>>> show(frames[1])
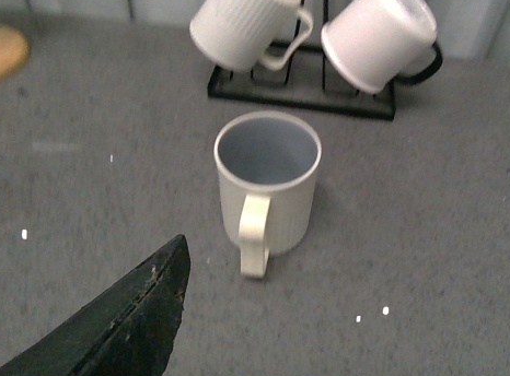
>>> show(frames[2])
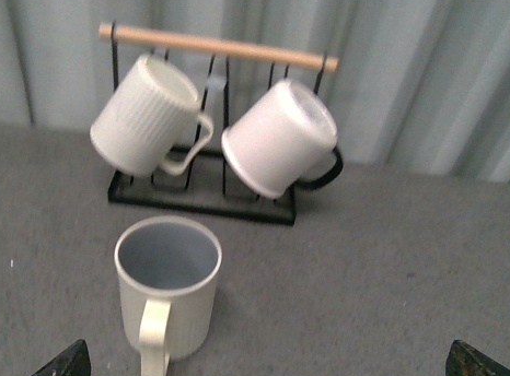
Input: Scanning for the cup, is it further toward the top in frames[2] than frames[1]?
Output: no
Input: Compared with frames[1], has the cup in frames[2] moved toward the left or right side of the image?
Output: left
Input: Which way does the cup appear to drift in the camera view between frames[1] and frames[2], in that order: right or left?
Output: left
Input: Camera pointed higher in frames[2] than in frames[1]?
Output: yes
